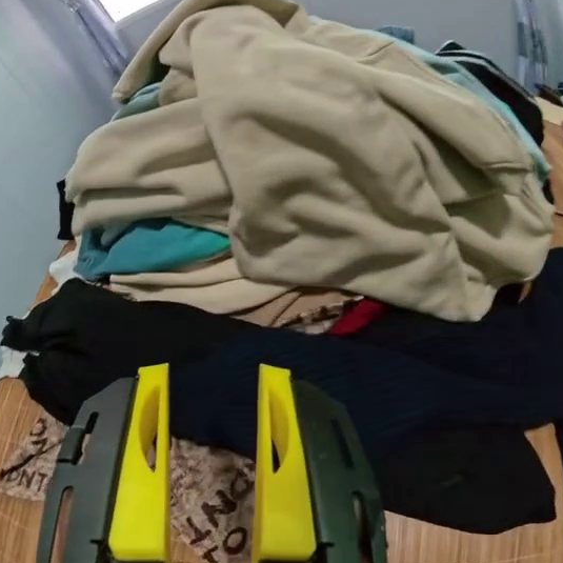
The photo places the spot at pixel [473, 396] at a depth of 33.9 centimeters.
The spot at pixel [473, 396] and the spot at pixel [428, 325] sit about 13.2 centimeters from each other.
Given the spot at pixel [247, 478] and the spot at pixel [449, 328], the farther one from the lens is the spot at pixel [449, 328].
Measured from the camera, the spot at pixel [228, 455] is 36.7 centimeters away.
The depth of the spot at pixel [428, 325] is 44.7 centimeters.
